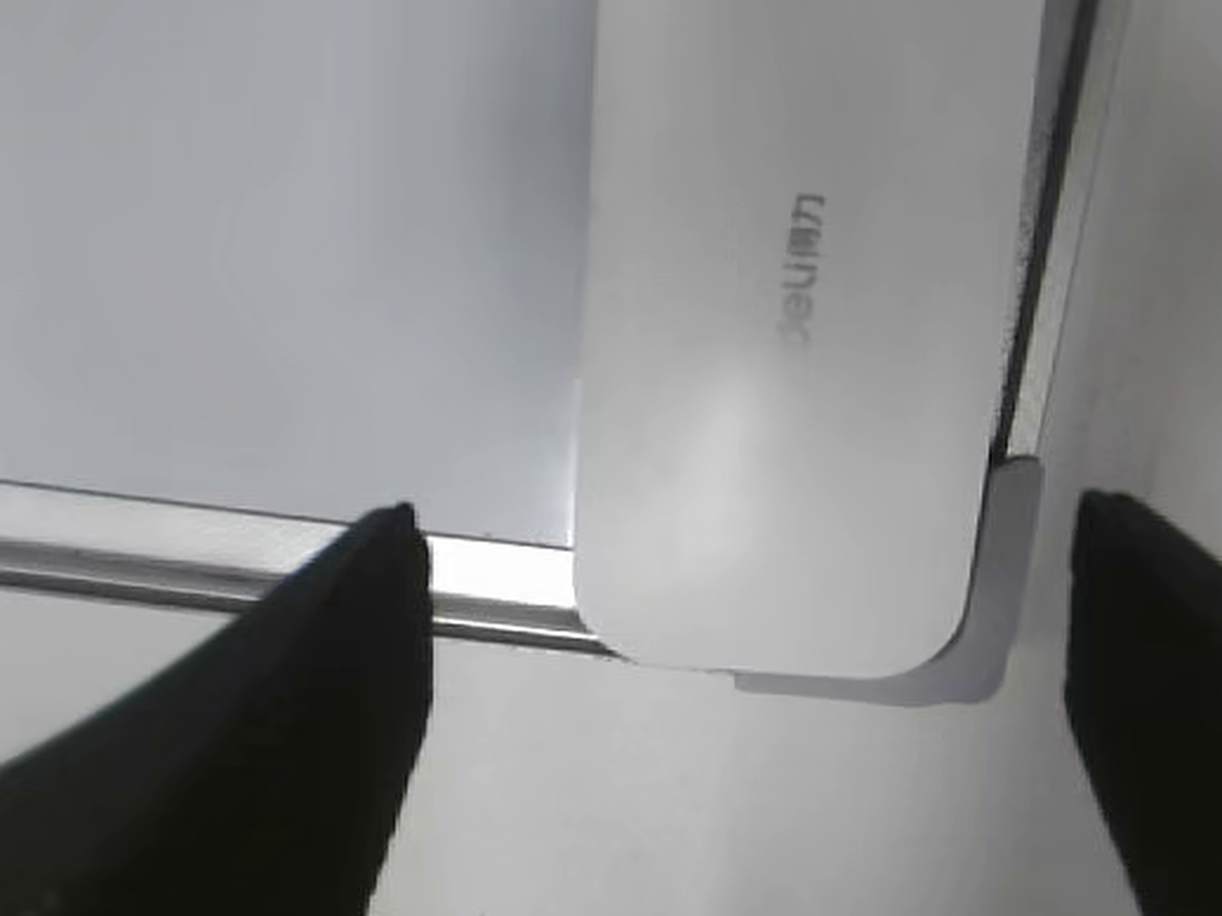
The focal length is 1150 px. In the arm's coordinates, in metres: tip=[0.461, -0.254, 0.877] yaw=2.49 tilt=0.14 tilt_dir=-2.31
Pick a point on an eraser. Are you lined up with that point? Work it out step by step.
Eraser: at (801, 241)
Where the gripper would land: (732, 346)
Offset right in the image ≈ 0.012 m
Offset up in the image ≈ 0.018 m
Image right, in the arm's axes = (cos(yaw), sin(yaw)) = (cos(2.49), sin(2.49)) = (-0.795, 0.606)
Image up, in the arm's axes = (-sin(yaw), cos(yaw)) = (-0.606, -0.795)
Move = offset right × image right + offset up × image up = 0.012 × (-0.795, 0.606) + 0.018 × (-0.606, -0.795) = (-0.020, -0.007) m
Goal = tip + move = (0.461, -0.254) + (-0.020, -0.007) = (0.441, -0.261) m
Distance to move = √((-0.020)² + (-0.007)²) = 0.021 m
Lined up (within 0.02 m)? 0.021 ≥ 0.02, so no
